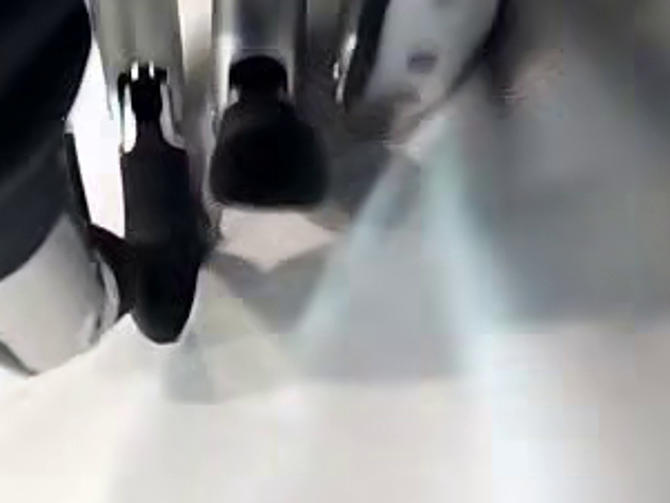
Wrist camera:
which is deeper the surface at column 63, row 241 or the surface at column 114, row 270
The surface at column 114, row 270
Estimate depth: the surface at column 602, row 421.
0.127 meters
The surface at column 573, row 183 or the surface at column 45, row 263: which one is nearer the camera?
The surface at column 45, row 263
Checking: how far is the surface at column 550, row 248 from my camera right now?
0.142 meters
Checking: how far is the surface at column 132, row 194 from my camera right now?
0.157 meters
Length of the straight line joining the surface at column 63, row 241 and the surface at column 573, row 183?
0.094 meters
